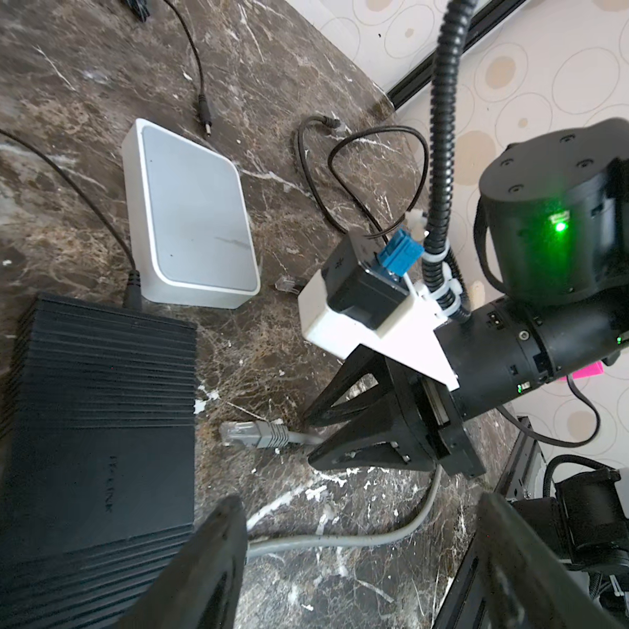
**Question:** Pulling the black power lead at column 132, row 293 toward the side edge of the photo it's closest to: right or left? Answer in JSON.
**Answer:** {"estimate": "left"}

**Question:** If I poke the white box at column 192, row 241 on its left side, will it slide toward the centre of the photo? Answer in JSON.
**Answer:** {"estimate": "yes"}

